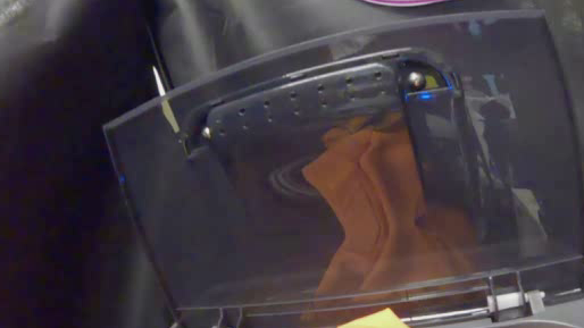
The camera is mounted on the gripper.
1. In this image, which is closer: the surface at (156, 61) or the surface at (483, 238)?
the surface at (483, 238)
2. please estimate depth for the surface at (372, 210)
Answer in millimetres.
245 mm
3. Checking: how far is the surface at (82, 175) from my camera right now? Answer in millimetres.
355 mm
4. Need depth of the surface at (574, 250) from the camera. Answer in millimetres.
204 mm
